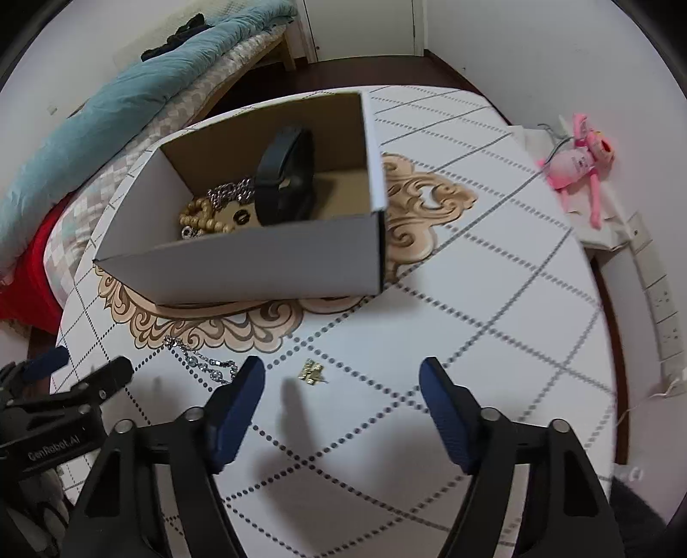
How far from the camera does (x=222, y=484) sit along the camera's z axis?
114mm

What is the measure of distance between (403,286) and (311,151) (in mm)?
113

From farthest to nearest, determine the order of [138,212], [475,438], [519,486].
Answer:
[138,212], [519,486], [475,438]

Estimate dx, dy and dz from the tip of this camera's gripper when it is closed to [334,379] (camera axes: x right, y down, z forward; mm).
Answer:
(-5, 10, 7)

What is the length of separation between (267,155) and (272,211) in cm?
3.7

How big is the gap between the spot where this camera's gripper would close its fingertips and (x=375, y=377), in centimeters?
2.0

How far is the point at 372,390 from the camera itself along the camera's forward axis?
131mm

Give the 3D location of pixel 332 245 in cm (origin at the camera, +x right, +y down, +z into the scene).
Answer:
(-0.4, -1.9, 10.8)

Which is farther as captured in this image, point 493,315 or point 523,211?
point 523,211

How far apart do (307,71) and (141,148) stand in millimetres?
1684

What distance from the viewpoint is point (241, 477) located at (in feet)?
0.38

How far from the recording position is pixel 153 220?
166 mm

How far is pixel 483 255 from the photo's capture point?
0.507ft

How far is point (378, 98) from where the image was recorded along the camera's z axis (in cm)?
26.1

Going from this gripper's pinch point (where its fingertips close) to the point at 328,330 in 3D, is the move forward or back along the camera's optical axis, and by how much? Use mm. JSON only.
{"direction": "forward", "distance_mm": 19}

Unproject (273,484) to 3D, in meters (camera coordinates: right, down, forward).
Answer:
(-0.037, 0.106, 0.114)

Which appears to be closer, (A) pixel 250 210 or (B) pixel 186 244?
(B) pixel 186 244

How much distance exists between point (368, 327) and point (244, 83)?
7.426 feet

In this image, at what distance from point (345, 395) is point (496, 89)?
1.35 m

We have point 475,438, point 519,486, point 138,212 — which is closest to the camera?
point 475,438

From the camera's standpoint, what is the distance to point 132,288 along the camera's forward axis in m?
0.15

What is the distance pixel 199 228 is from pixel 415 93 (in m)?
0.30

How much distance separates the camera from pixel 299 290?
14.8 centimetres

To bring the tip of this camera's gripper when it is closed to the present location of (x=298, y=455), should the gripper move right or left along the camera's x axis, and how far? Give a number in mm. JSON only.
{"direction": "left", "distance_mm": 24}

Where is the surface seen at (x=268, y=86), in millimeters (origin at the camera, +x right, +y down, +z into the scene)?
(-498, -1398, 1352)

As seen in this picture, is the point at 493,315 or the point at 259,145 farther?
the point at 259,145

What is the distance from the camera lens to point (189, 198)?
0.21 metres
